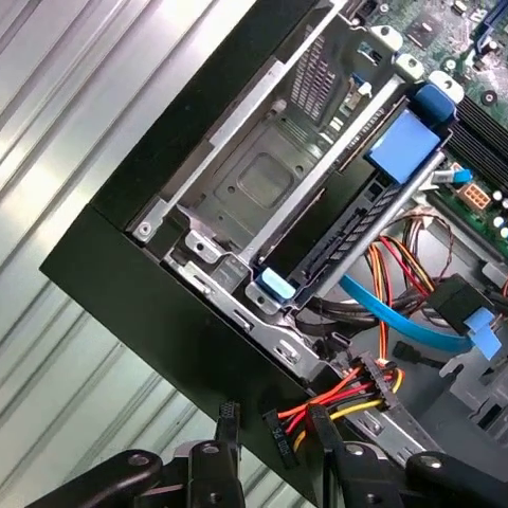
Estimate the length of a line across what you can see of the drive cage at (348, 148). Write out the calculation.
Real size ≈ 13.8 cm
Opposite edges: (216, 306), (420, 63)
Size in pixels = √((420 − 216)² + (306 − 63)²) = 317 px
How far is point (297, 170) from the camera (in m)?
0.34
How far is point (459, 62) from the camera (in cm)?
31.7
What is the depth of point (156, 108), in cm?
34.6
